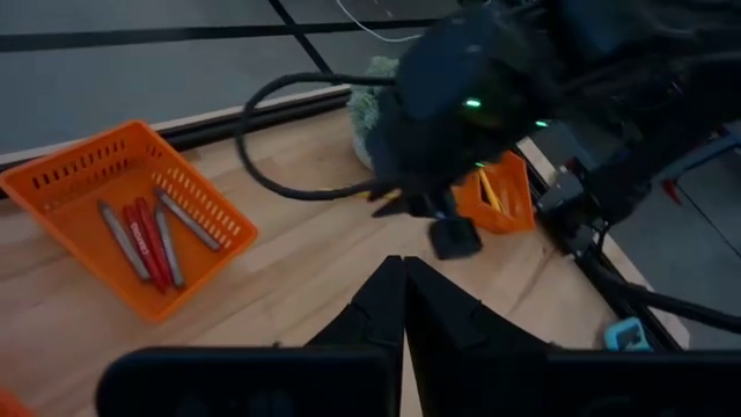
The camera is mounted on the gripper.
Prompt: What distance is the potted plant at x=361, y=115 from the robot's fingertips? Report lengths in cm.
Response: 37 centimeters

